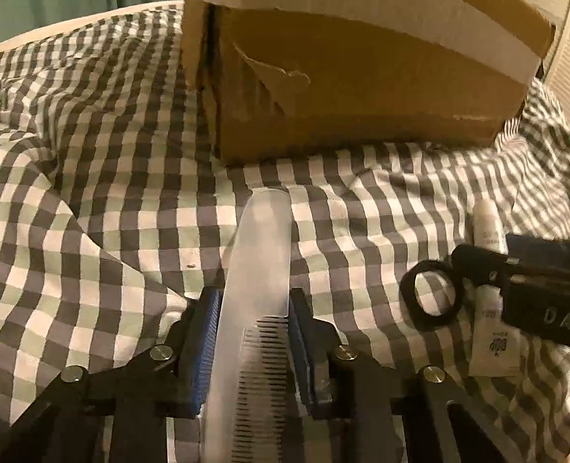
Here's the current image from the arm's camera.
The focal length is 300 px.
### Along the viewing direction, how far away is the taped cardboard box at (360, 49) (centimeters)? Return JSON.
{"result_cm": 11}

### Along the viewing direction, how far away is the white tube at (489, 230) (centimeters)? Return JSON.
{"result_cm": 15}

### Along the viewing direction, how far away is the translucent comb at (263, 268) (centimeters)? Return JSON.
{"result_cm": 12}

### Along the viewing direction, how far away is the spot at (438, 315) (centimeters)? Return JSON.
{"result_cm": 13}

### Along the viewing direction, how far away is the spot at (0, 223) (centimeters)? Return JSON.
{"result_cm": 9}

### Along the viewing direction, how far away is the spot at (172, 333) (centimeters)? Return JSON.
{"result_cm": 9}

